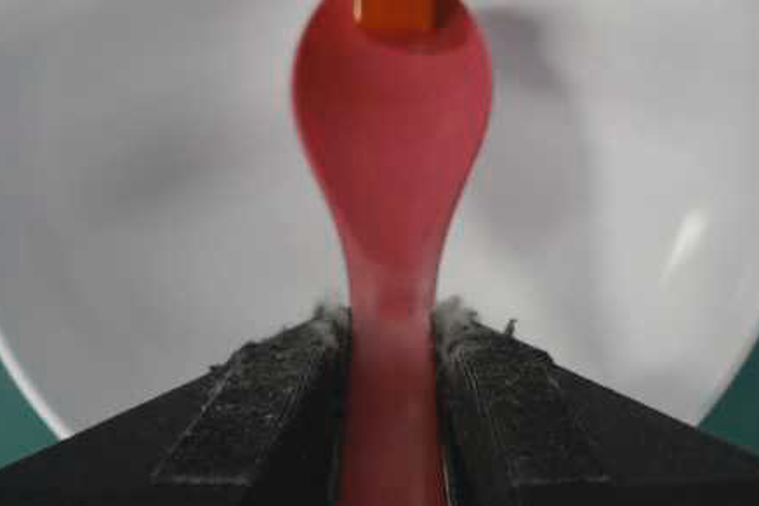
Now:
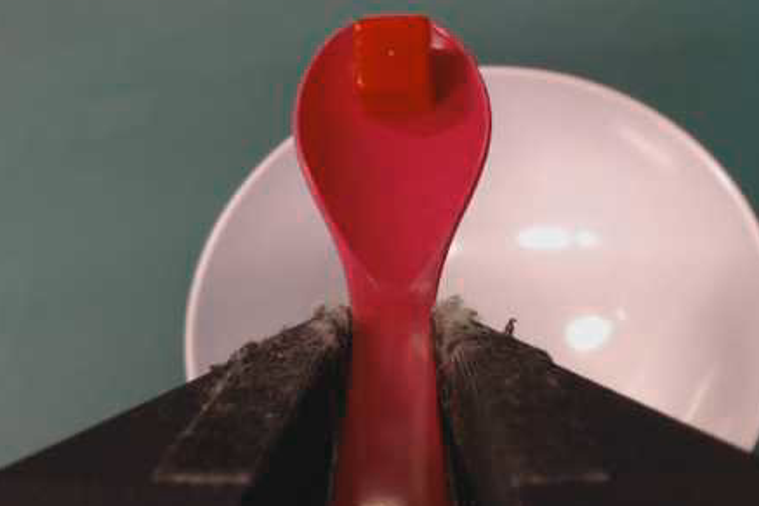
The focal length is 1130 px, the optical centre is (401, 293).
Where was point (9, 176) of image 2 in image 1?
out of view
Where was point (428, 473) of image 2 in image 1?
moved
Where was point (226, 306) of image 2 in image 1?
[8, 102]
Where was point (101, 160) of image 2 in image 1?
out of view
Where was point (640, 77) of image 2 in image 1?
out of view
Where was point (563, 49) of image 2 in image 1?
out of view
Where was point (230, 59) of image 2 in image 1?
out of view
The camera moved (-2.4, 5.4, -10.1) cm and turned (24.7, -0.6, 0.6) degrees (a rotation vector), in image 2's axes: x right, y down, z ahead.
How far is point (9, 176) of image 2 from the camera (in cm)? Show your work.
In image 1: out of view, so can't triangulate
Depth by eye ≈ 42.0 cm
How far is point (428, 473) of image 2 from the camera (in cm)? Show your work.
In image 1: it moved, so can't triangulate
Depth by eye ≈ 15.0 cm
